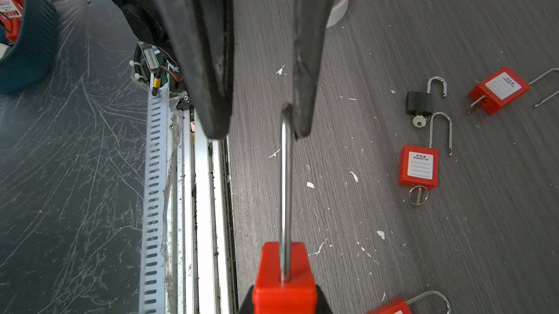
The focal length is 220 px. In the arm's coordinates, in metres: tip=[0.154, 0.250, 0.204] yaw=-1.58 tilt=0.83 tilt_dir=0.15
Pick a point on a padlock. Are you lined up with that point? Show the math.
Padlock: at (283, 298)
Going straight down, the gripper lands at: (282, 295)
Offset right in the image ≈ 0.005 m
Offset up in the image ≈ 0.003 m
Image right, in the arm's axes = (cos(yaw), sin(yaw)) = (cos(-1.58), sin(-1.58)) = (-0.009, -1.000)
Image up, in the arm's axes = (-sin(yaw), cos(yaw)) = (1.000, -0.009)
Move = offset right × image right + offset up × image up = 0.005 × (-0.009, -1.000) + 0.003 × (1.000, -0.009) = (0.003, -0.005) m
Goal = tip + move = (0.154, 0.250) + (0.003, -0.005) = (0.157, 0.245) m
Length of the move = √(0.003² + (-0.005)²) = 0.006 m
Lined up (within 0.02 m)? 0.006 < 0.02, so yes
